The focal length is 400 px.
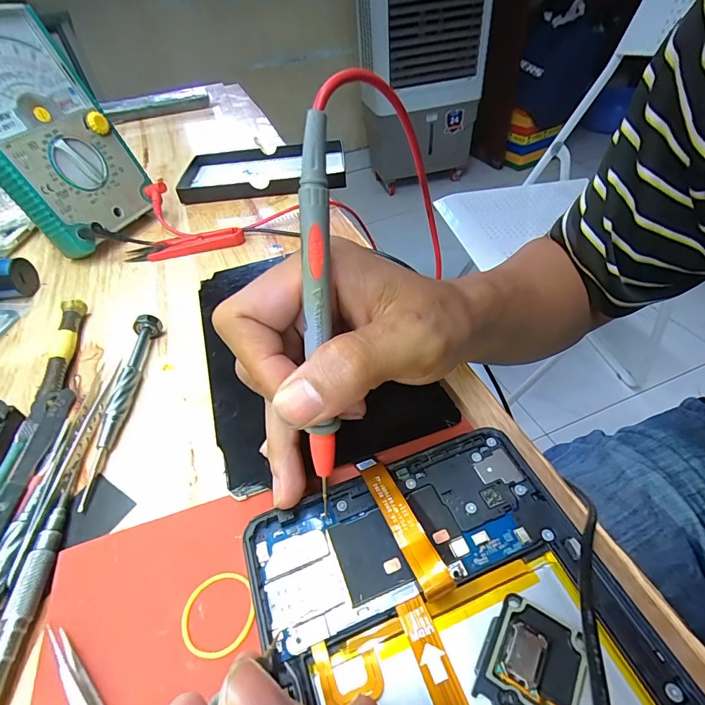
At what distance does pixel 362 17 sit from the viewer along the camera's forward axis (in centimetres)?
181.3

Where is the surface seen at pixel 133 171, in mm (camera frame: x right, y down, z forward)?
(-207, -171, 382)

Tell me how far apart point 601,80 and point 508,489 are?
1.14m

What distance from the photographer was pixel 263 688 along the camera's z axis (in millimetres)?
97

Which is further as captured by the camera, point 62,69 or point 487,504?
point 62,69

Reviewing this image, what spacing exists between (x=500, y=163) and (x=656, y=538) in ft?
7.83

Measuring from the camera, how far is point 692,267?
27.1cm

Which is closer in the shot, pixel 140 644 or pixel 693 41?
pixel 140 644

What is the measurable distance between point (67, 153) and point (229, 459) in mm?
314

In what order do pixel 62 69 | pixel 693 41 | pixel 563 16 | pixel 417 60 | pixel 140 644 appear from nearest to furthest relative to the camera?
pixel 140 644, pixel 693 41, pixel 62 69, pixel 417 60, pixel 563 16

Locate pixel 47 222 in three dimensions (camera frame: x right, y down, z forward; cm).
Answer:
(-24.8, -10.5, 32.9)

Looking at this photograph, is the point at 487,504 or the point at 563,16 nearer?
the point at 487,504

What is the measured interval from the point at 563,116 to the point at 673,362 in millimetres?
1522

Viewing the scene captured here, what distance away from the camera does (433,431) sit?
0.655 feet

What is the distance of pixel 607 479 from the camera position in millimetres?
307

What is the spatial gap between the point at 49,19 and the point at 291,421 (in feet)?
6.67

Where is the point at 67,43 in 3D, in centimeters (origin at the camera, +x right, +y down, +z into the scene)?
(-111.8, -121.4, 158.8)

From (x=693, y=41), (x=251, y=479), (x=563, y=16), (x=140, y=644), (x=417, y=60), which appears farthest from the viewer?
(x=563, y=16)

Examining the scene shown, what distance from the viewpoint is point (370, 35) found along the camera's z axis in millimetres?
1922

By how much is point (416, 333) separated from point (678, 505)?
0.28 m

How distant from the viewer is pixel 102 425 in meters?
0.22

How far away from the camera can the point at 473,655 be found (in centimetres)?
13.4

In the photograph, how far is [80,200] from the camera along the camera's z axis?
0.34m
